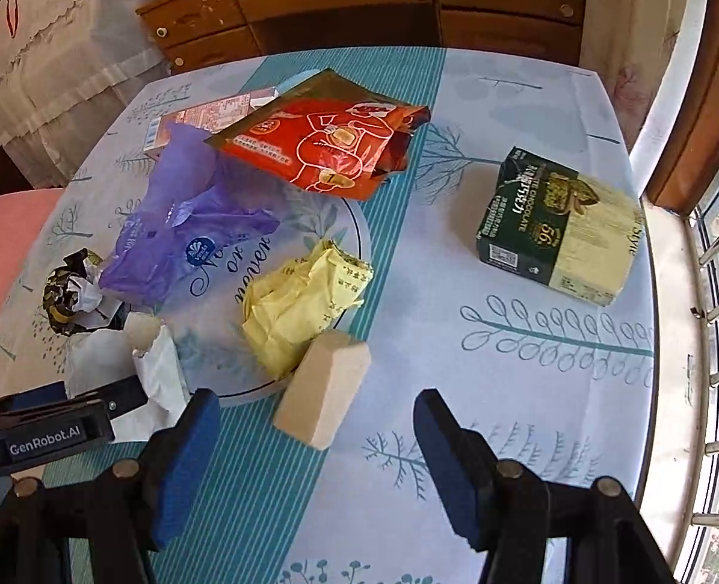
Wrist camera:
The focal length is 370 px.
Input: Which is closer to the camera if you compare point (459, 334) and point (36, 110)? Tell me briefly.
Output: That's point (459, 334).
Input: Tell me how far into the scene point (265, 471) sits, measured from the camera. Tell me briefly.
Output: Depth: 188 mm.
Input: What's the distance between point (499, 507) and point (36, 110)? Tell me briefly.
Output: ~1861 mm
